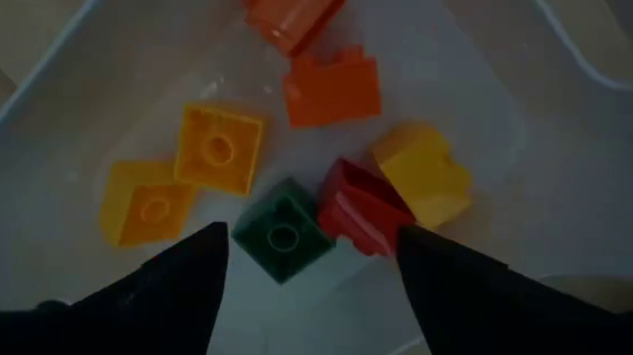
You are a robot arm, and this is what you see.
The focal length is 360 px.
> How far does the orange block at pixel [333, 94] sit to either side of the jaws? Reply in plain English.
For the orange block at pixel [333, 94]: 0.8 centimetres to the right.
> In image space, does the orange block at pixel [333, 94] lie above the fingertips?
Yes.
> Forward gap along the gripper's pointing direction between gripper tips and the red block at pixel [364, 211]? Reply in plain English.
About 2.6 centimetres.
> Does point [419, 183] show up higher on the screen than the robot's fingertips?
Yes.
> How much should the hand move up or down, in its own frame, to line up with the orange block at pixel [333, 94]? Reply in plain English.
About 3.7 centimetres up.
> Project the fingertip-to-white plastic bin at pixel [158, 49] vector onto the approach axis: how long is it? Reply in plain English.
7.1 centimetres.
